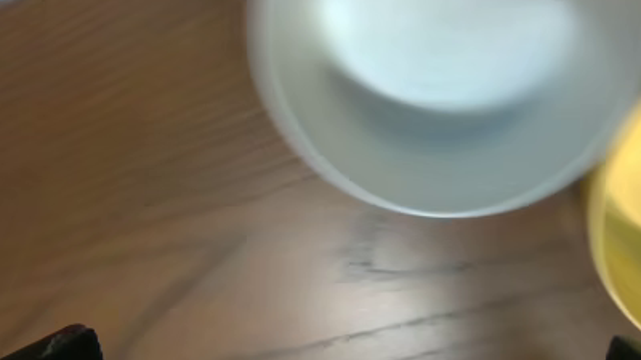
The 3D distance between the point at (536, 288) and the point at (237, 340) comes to 5.5 in.
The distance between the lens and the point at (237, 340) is 9.8 in.
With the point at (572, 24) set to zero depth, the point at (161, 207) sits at 1.7 in.
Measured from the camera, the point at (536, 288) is 8.7 in away.
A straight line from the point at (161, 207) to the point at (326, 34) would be 4.1 in long.
